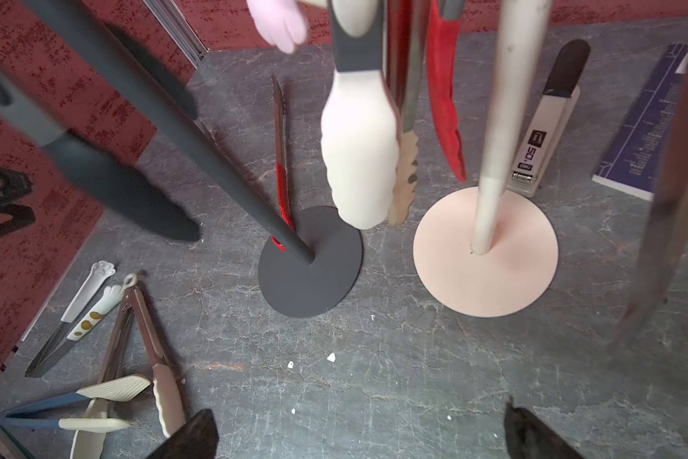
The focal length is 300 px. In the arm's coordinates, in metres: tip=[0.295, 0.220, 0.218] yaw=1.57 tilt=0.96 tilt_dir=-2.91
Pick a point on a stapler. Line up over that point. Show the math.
Stapler: at (545, 133)
Going straight down, the gripper lands at: (430, 423)
Error right in the image ≈ 0.143 m
Error up in the image ≈ 0.244 m
Image right, in the arm's axes = (cos(yaw), sin(yaw)) = (cos(1.57), sin(1.57)) = (0.001, 1.000)
Image up, in the arm's axes = (-sin(yaw), cos(yaw)) = (-1.000, 0.001)
Move = error right × image right + error up × image up = 0.143 × (0.001, 1.000) + 0.244 × (-1.000, 0.001) = (-0.244, 0.143) m
New position = tip + move = (0.295, 0.220) + (-0.244, 0.143) = (0.051, 0.363) m
Distance to move = √((-0.244)² + 0.143²) = 0.283 m
Lined up before moving (within 0.02 m)? 0.283 ≥ 0.02, so no
